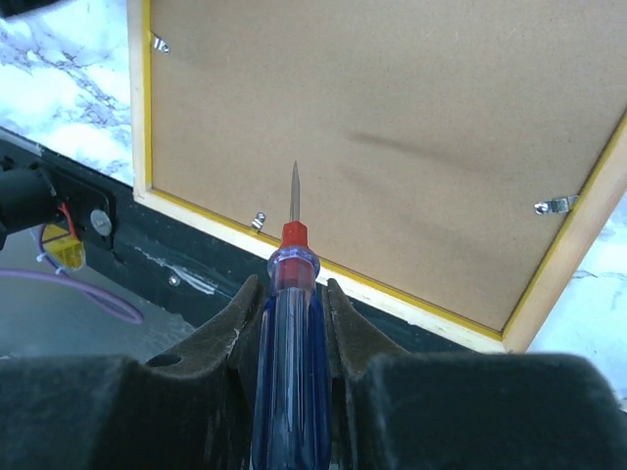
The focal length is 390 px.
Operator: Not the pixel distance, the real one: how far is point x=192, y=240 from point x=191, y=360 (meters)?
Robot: 0.31 m
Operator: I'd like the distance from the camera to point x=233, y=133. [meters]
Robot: 0.29 m
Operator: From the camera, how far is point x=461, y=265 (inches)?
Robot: 10 in
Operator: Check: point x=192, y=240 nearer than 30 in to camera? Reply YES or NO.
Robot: YES
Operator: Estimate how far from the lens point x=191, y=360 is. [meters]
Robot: 0.07 m
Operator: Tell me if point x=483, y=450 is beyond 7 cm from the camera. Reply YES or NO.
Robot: NO
